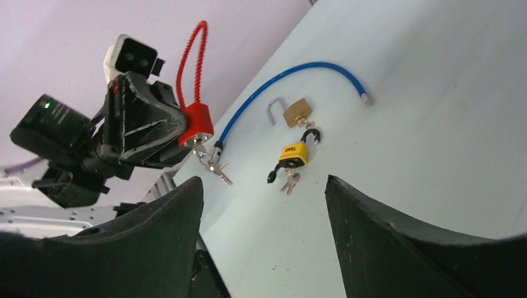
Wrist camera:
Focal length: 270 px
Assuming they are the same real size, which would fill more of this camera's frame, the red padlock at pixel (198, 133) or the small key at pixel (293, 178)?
the red padlock

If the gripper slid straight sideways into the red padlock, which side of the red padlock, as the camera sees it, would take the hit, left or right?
right

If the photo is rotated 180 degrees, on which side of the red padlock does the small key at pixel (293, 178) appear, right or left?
left

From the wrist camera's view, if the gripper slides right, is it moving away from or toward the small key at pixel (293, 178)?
toward

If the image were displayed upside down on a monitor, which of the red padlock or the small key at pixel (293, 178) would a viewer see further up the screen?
the small key

